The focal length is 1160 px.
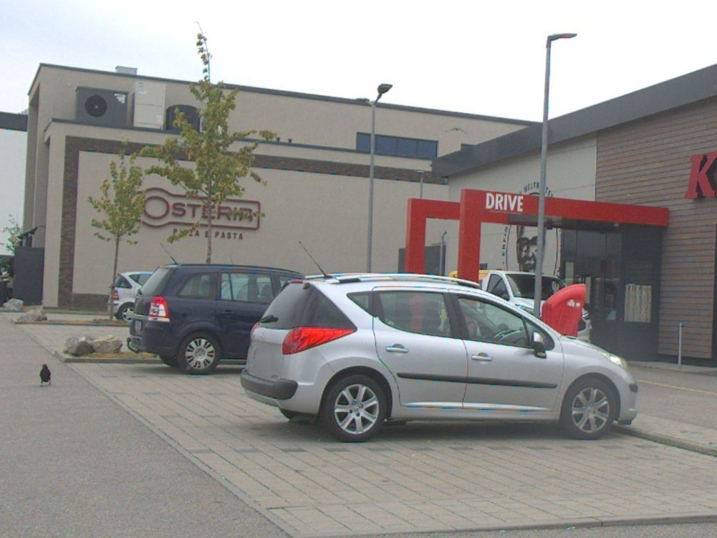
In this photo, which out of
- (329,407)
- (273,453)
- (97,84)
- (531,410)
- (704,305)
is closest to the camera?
(273,453)

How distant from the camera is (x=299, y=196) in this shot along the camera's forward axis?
1918 inches

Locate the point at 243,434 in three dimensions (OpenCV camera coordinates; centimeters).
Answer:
(-107, 147, 1096)

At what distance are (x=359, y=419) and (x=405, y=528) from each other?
392 cm

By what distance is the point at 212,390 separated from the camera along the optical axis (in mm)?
15462

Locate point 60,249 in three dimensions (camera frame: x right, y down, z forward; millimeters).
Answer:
(-11348, -700, 45701)

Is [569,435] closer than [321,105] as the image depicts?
Yes

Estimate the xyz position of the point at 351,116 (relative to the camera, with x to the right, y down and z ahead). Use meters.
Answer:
(-0.30, -6.65, 53.19)

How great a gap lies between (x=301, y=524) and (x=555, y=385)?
5.15m

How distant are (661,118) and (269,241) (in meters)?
24.1

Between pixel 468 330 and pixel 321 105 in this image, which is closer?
pixel 468 330

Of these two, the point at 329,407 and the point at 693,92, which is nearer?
the point at 329,407

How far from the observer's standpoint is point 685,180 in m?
25.8

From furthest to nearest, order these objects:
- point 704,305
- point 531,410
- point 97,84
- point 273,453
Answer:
point 97,84, point 704,305, point 531,410, point 273,453

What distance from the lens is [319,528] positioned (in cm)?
681

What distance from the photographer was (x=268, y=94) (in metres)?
52.2

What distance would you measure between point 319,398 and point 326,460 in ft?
3.56

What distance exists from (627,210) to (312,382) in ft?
55.2

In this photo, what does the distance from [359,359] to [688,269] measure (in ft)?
54.7

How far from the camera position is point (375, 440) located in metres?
10.8

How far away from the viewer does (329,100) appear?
53.8 metres

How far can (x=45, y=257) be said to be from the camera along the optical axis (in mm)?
47217

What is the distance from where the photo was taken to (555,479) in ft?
29.5
